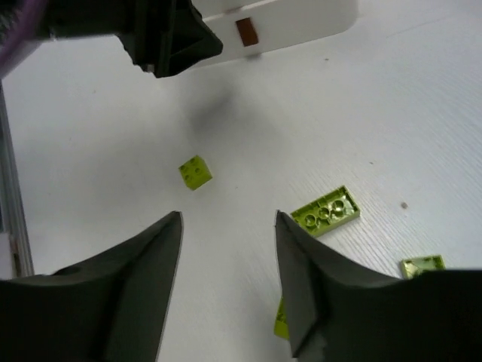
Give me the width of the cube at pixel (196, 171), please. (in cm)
3.7 centimetres
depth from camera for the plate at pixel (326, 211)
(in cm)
31.1 centimetres
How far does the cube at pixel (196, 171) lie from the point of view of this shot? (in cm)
38.0 centimetres
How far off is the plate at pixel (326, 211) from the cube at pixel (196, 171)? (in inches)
6.7 inches
